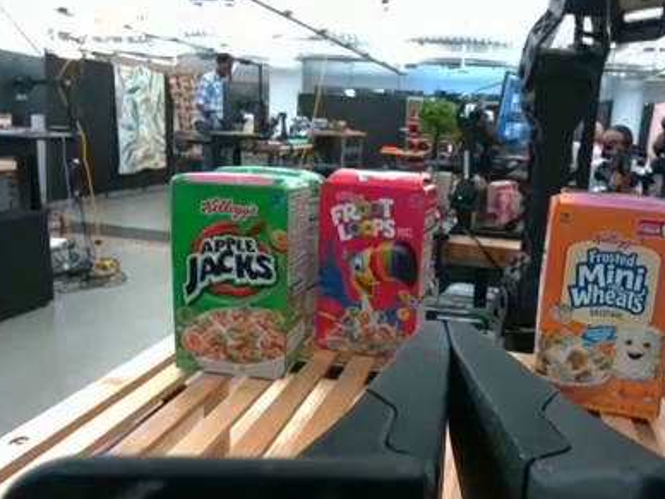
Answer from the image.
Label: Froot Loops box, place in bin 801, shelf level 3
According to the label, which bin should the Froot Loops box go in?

bin 801

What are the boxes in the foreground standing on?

a slatted wooden surface

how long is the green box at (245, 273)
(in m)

0.126 meters

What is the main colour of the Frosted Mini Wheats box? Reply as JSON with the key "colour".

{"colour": "orange"}

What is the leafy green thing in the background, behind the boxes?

a plant

